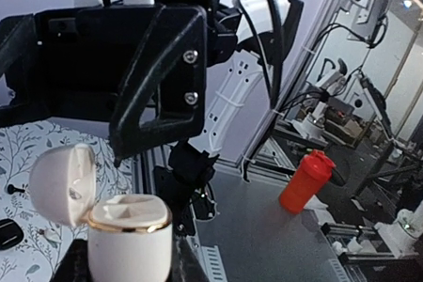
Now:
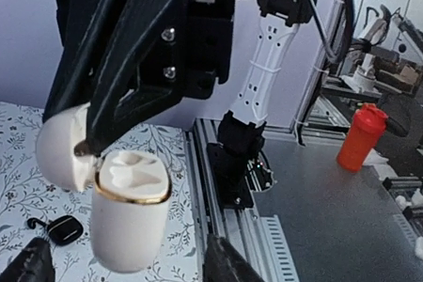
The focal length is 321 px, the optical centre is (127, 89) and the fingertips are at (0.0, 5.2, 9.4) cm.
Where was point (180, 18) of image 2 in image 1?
[202, 41]
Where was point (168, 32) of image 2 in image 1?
[191, 53]
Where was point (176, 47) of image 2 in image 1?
[198, 71]
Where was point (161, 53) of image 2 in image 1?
[181, 76]
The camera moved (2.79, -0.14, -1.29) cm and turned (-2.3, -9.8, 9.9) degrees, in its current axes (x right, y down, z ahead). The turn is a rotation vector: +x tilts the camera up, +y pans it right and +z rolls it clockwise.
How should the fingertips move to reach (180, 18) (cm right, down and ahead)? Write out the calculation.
Match in image 1: (202, 41)
Lens distortion: small
Corrected for the turn = (202, 41) rotated by (2.3, 9.8, -9.9) degrees = (252, 7)
Parallax in x = 252 − 180 = 72 px
Pixels from centre = 252 − 127 = 125 px
Depth = (focal length × move right − pixels from centre × move ahead) / parallax = (321 × 2.79 − 125 × (-1.29)) / 72 = (895.59 − (-161.25)) / 72 = 1056.84 / 72 = 14.7 cm
Right of the camera = (x − centre x) × depth / focal length = (180 − 127) × 14.7 / 321 = 2.4 cm
Down from the camera = (y − centre y) × depth / focal length = (18 − 89) × 14.7 / 321 = -3.3 cm
Offset = (right, down, depth) − fingertips = (2.4, -3.3, 14.7) − (0.0, 5.2, 9.4) = (2.4, -8.5, 5.3) cm
Between the fingers? no
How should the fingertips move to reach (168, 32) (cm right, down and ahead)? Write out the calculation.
Match in image 1: (191, 53)
Lens distortion: small
Corrected for the turn = (191, 53) rotated by (2.3, 9.8, -9.9) degrees = (242, 22)
Parallax in x = 242 − 168 = 74 px
Pixels from centre = 242 − 127 = 115 px
Depth = (focal length × move right − pixels from centre × move ahead) / parallax = (321 × 2.79 − 115 × (-1.29)) / 74 = (895.59 − (-148.35)) / 74 = 1043.94 / 74 = 14.1 cm
Right of the camera = (x − centre x) × depth / focal length = (168 − 127) × 14.1 / 321 = 1.8 cm
Down from the camera = (y − centre y) × depth / focal length = (32 − 89) × 14.1 / 321 = -2.5 cm
Offset = (right, down, depth) − fingertips = (1.8, -2.5, 14.1) − (0.0, 5.2, 9.4) = (1.8, -7.7, 4.7) cm
Between the fingers? no
